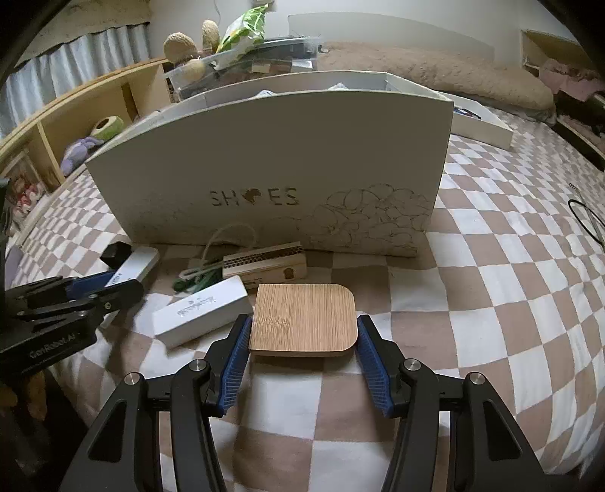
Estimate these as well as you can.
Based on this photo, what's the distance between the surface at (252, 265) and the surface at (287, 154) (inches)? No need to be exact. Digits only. 3
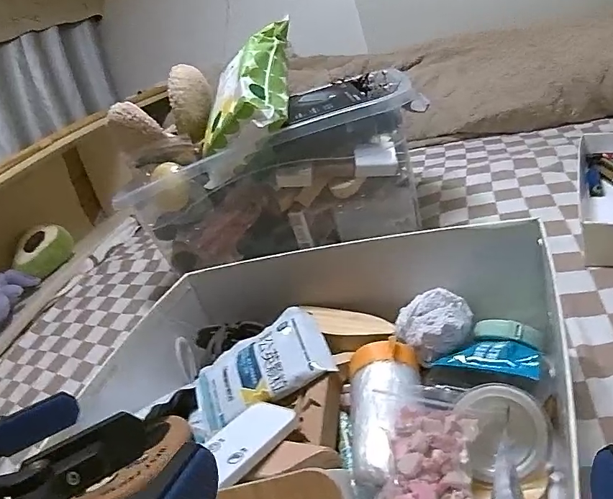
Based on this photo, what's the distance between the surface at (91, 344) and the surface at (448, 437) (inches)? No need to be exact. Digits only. 23
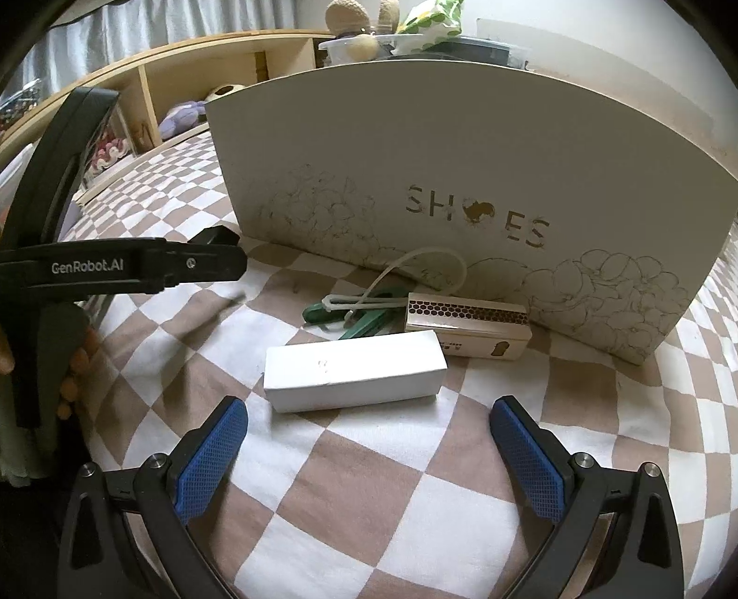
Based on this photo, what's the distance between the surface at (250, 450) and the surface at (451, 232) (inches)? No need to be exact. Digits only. 5
